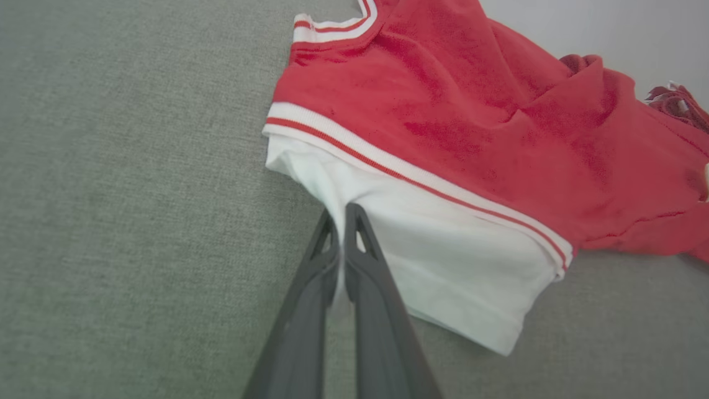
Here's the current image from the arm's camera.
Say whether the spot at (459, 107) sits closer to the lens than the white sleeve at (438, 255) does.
No.

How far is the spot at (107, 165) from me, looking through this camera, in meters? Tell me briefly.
In this image, the depth of the spot at (107, 165) is roughly 0.120 meters.

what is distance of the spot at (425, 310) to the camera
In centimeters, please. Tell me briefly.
From where the picture was taken, the spot at (425, 310) is about 13.7 centimeters away.

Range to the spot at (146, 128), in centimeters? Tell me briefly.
From where the picture was taken, the spot at (146, 128) is about 13.5 centimeters away.

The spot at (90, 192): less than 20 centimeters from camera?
Yes.

